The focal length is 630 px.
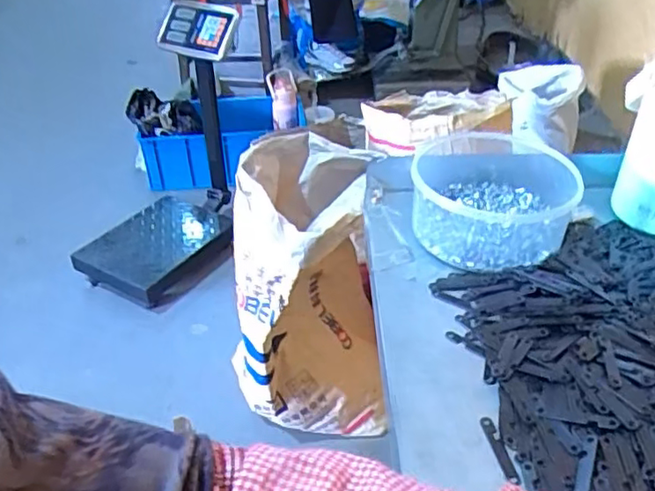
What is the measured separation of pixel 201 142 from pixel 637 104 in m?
1.702

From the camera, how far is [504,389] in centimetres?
44.6

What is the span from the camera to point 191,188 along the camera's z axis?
2189 millimetres

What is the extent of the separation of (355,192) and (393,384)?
0.819 metres

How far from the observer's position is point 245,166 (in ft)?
4.027

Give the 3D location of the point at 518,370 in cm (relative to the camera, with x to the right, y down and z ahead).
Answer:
(13.9, 9.1, 46.0)

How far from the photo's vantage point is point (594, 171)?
0.674m

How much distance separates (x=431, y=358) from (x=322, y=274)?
88.9cm

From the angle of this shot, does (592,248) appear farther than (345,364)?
No

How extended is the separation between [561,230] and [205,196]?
5.251ft

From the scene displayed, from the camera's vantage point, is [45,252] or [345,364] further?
[45,252]

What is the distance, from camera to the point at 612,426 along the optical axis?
41.1 cm

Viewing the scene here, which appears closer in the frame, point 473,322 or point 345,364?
point 473,322

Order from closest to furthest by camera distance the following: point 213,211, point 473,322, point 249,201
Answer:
point 473,322 → point 249,201 → point 213,211

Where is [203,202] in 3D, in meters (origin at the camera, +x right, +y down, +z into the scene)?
(-0.400, -0.138, 2.045)

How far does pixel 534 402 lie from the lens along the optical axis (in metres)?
0.437

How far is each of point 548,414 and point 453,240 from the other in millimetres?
195

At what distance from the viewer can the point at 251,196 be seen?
3.816ft

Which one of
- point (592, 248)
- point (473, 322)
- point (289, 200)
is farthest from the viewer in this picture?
point (289, 200)

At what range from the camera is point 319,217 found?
1.258m

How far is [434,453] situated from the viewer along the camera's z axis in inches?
16.05

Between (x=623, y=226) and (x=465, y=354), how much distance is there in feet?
0.825

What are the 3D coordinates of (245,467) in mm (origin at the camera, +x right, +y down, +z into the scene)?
(-43, 115, 327)
